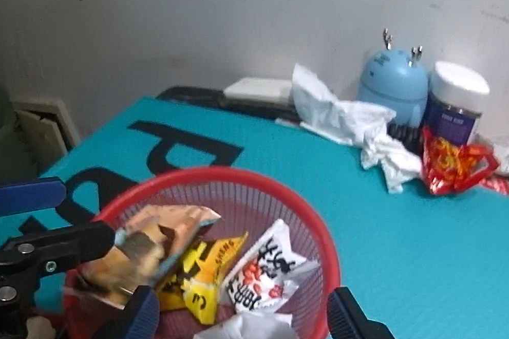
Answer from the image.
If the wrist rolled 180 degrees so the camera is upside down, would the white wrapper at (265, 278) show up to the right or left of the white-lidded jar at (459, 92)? Right.
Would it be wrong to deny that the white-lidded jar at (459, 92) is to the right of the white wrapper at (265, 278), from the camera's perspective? Yes.
